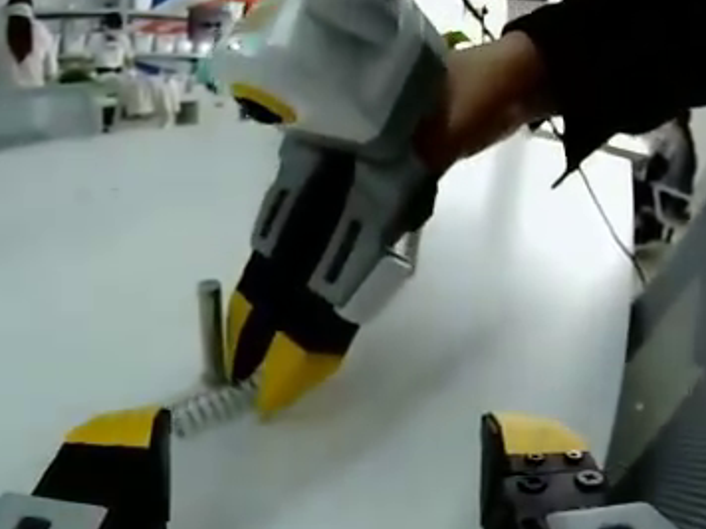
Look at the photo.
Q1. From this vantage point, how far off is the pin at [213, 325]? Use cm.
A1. Looks like 19.1 cm.

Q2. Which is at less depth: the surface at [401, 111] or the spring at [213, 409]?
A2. Pretty sure it's the surface at [401, 111].

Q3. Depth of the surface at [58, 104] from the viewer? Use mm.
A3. I'd estimate 907 mm.

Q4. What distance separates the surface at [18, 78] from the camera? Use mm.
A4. 1506 mm.

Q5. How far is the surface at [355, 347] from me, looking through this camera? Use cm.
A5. Maybe 25.5 cm.

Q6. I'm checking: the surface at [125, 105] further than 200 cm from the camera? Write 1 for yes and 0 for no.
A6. 1

